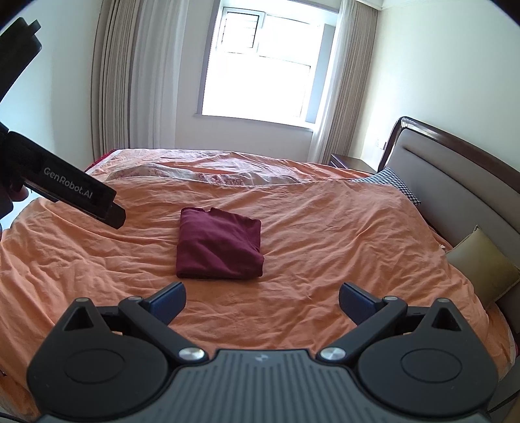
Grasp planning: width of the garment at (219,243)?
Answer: About 22.7 cm.
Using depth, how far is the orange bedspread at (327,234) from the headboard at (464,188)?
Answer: About 95.2 cm.
